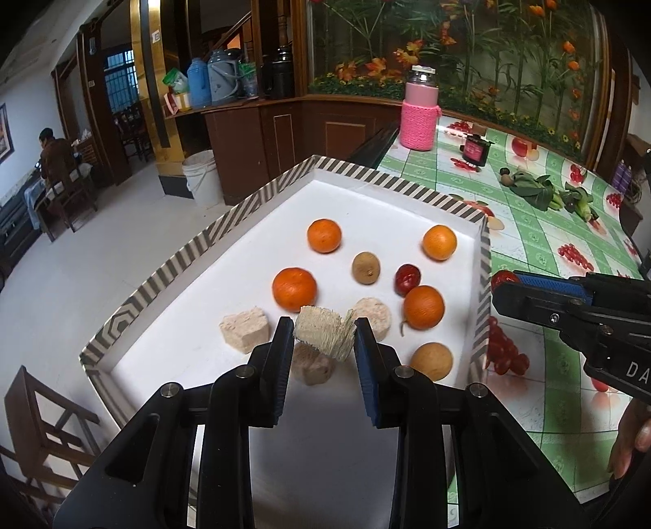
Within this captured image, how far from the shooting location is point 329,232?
0.704ft

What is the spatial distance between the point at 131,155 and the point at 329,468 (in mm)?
4302

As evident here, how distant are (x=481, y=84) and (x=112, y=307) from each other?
94.85 inches

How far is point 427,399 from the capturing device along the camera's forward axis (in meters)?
0.064

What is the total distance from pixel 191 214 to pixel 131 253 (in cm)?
55.2

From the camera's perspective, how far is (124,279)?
48.28 inches

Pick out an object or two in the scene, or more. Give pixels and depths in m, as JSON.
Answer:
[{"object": "brown kiwi-like fruit", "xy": [365, 267], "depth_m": 0.193}, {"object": "pink knit-sleeved bottle", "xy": [420, 110], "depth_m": 0.400}, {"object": "red date", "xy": [406, 279], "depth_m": 0.189}, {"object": "tan round fruit", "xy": [431, 360], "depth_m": 0.135}, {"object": "small dark jar", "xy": [475, 149], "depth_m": 0.416}]

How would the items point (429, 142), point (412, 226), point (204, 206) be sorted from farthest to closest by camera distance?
1. point (204, 206)
2. point (429, 142)
3. point (412, 226)

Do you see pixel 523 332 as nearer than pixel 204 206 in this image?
Yes

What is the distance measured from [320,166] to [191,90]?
1551 mm

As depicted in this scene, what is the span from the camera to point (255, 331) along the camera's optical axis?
149 mm

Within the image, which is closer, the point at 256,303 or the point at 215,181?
the point at 256,303

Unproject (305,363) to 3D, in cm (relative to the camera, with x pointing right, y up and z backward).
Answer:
(-1.0, -5.6, -13.7)

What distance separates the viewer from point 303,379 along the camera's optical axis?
143 mm

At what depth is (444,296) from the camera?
0.196 metres

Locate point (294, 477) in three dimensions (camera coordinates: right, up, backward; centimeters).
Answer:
(-1.6, -11.9, -10.4)

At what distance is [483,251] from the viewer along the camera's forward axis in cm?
20.3

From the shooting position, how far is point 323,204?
28.2 cm
